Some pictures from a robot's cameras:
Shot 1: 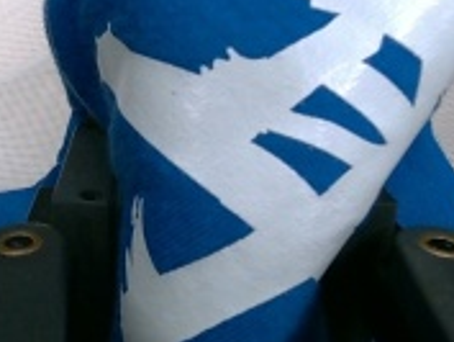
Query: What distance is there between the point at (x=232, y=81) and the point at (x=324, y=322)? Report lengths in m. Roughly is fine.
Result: 0.04 metres
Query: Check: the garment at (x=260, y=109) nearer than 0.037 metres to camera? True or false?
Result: false
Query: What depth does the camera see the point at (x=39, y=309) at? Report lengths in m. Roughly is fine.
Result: 0.06 metres
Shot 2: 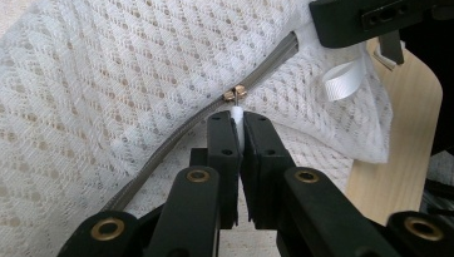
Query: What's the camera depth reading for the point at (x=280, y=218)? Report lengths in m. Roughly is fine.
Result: 0.08 metres
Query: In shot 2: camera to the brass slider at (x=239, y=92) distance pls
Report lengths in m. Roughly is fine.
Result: 0.13 metres
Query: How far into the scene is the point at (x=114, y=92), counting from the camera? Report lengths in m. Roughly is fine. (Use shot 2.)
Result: 0.12 metres
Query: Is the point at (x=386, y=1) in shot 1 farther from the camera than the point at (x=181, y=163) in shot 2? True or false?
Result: false
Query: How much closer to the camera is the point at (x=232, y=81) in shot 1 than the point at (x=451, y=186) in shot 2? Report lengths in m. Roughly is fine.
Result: 0.97 metres
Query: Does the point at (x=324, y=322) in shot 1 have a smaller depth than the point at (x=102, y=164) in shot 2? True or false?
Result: true
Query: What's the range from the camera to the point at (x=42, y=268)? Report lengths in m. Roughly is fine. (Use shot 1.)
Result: 0.07 metres
